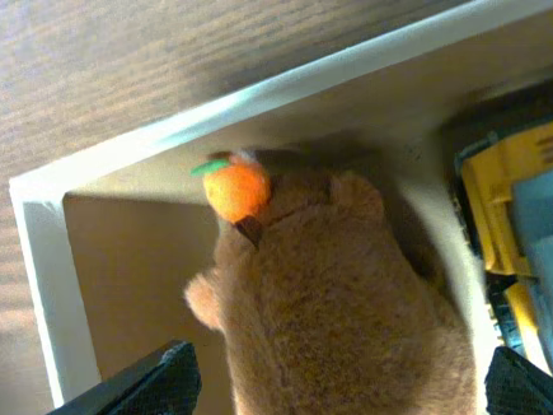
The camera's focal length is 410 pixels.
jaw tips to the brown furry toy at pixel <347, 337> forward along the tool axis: 1.1 centimeters.
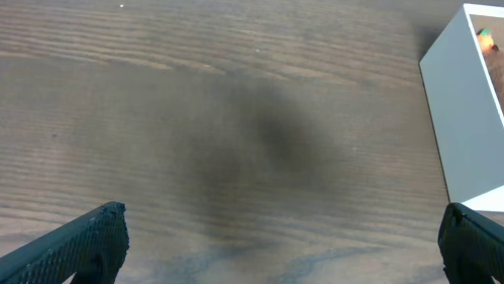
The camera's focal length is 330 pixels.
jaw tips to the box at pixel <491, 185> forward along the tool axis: 14.6 centimeters.
